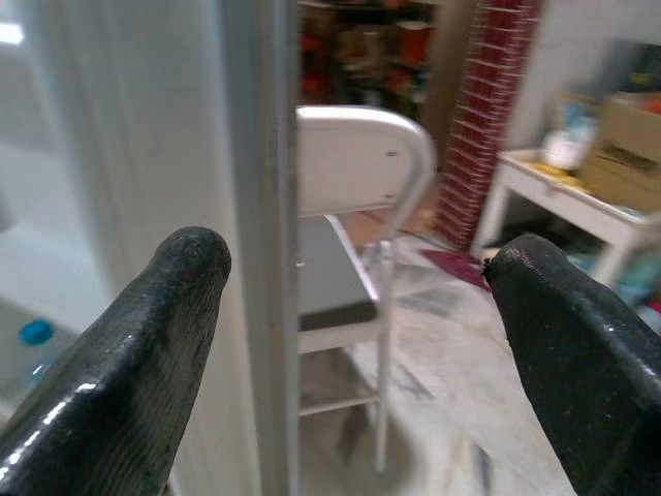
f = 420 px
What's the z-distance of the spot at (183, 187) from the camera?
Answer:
The camera is 255 mm from the spot at (183, 187).
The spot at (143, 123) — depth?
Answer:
That's 223 mm.
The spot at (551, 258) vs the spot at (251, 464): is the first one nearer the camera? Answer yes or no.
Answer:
yes
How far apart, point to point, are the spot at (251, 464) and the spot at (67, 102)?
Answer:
Straight line: 398 mm.
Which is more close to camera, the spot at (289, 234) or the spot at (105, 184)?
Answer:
The spot at (105, 184) sits closer.
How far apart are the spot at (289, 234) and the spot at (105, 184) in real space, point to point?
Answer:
About 130 mm, straight-line.
